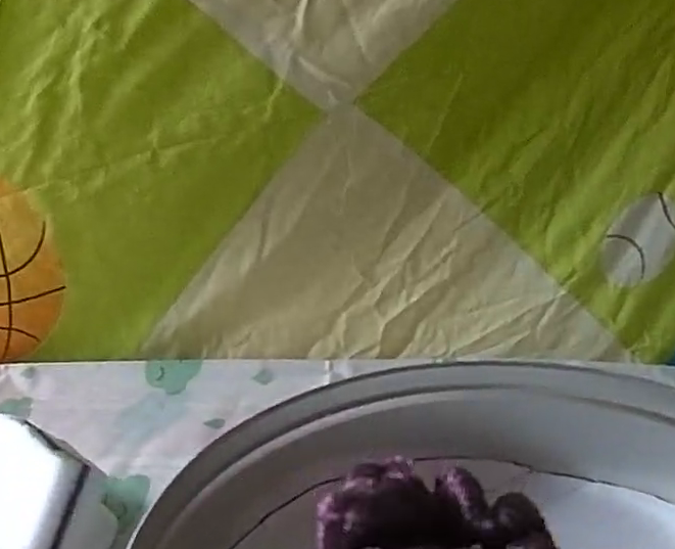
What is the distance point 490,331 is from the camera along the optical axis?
0.426 m

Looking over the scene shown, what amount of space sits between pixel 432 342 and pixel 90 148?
263mm

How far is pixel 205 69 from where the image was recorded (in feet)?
1.133

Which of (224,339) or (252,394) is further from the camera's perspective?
(224,339)

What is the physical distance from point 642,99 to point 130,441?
38.3 cm

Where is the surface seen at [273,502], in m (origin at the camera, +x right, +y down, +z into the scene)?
(-0.028, 0.091, 0.242)

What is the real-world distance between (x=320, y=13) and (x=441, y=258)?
0.585 feet

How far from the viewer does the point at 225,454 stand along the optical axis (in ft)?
0.704

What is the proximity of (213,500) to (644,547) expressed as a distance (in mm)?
185

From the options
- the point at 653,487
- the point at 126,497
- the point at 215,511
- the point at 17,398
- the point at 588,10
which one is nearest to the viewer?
the point at 215,511

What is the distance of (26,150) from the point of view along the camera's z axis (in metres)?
0.351

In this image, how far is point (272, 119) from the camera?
0.362 metres

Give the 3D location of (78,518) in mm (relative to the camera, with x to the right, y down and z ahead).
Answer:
(-102, 86, 212)

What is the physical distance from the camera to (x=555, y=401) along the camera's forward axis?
0.901 feet

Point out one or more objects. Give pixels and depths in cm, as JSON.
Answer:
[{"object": "round metal tray", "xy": [669, 400], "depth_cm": 25.2}, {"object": "white sponge", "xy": [26, 507], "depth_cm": 20.1}]

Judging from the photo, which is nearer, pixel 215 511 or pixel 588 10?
pixel 215 511

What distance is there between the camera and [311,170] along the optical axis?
1.250 ft

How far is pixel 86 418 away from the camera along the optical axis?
362 mm
